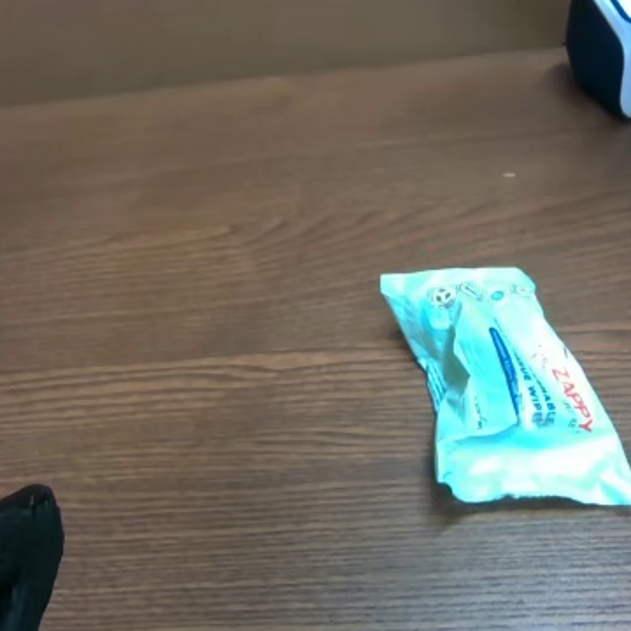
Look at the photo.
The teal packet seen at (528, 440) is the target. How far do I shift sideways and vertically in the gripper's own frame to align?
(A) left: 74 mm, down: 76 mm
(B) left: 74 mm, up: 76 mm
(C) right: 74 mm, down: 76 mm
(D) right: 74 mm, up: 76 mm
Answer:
C
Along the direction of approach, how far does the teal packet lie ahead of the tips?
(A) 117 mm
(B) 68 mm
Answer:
A
